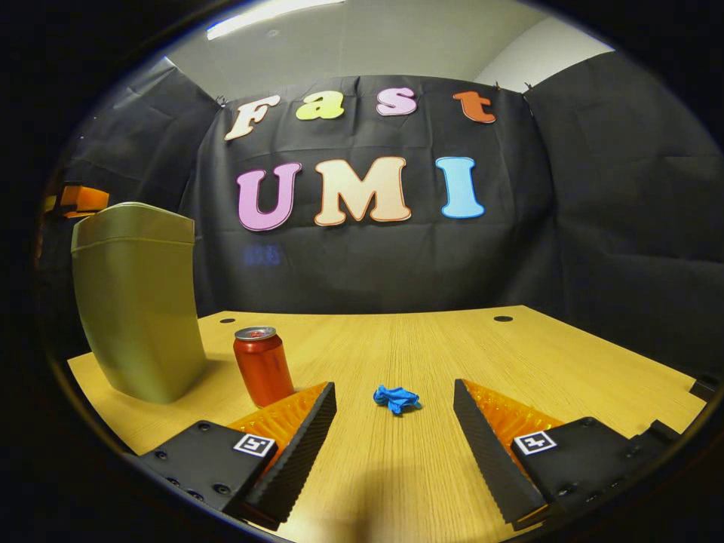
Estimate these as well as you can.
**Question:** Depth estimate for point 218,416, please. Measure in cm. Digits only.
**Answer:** 21.3

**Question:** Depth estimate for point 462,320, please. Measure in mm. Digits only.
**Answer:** 620

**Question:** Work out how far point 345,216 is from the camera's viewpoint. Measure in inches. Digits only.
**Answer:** 34.7

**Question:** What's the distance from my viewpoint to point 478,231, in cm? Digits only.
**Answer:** 80.6

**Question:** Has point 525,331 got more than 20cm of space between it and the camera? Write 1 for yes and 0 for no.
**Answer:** 1

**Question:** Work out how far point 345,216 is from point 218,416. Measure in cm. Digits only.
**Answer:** 79.8

